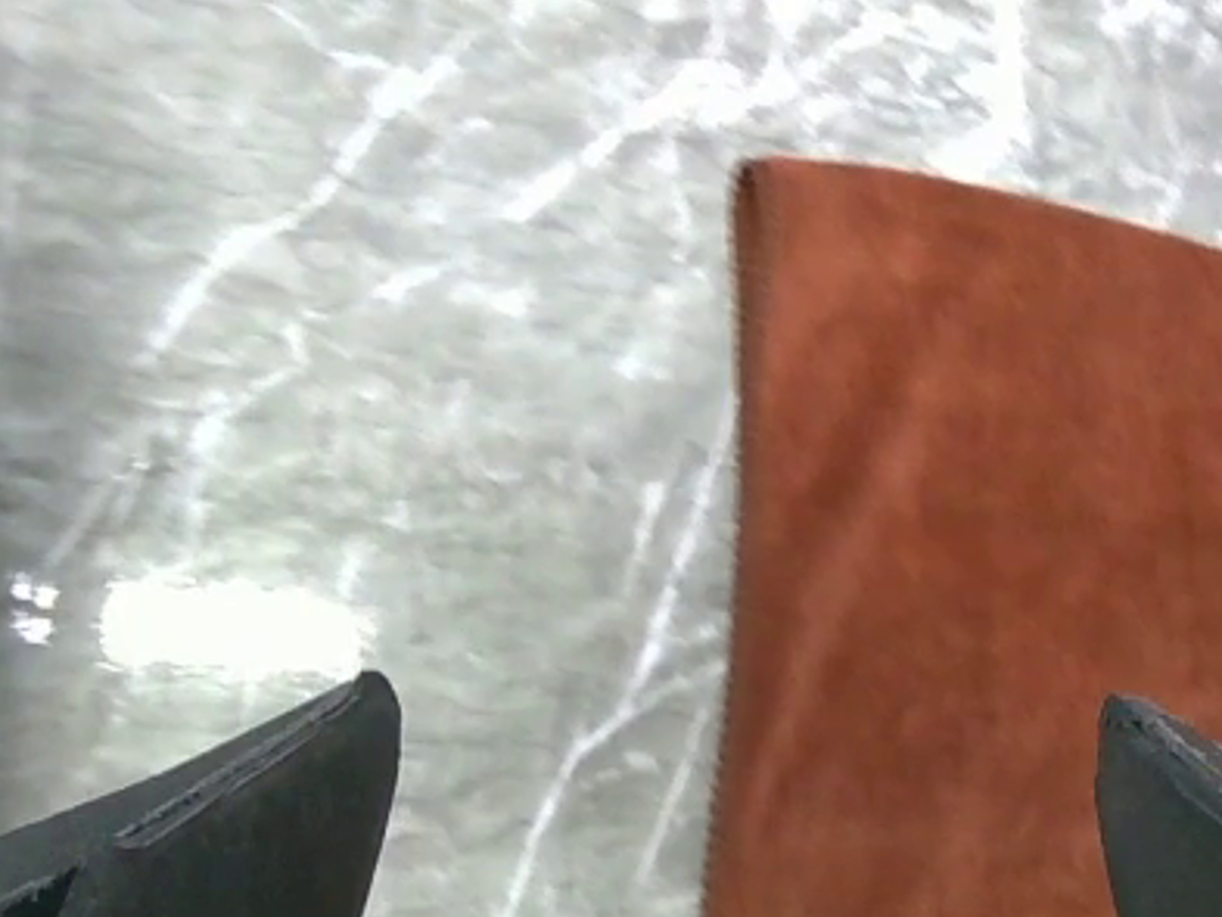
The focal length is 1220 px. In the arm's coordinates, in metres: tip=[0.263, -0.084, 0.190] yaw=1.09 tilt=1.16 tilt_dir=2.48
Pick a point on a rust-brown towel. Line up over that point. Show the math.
Rust-brown towel: pixel (1068, 458)
Spot straight below the gripper: (502, 797)
Offset right in the picture ≈ 0.169 m
Offset up in the picture ≈ 0.113 m
Picture right, in the arm's axes = (cos(yaw), sin(yaw)) = (cos(1.09), sin(1.09)) = (0.462, 0.887)
Picture up, in the arm's axes = (-sin(yaw), cos(yaw)) = (-0.887, 0.462)
Move = offset right * picture right + offset up * picture up = 0.169 * (0.462, 0.887) + 0.113 * (-0.887, 0.462) = (-0.022, 0.202) m
Target = tip + move = (0.263, -0.084) + (-0.022, 0.202) = (0.241, 0.118) m
Length of the move = sqrt((-0.022)^2 + 0.202^2) = 0.203 m
Lined up to begin with (within 0.02 m)? 0.203 >= 0.02, so no
